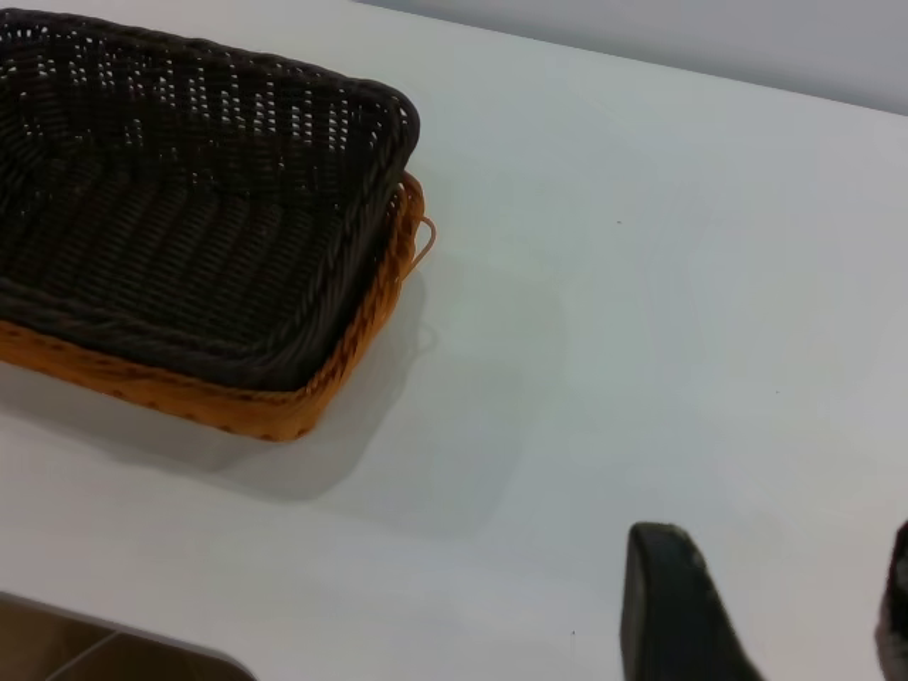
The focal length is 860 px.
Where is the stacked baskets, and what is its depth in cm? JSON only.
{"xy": [169, 213], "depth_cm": 61.9}
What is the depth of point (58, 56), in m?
0.58
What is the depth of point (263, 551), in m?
0.49
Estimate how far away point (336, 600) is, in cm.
47.6
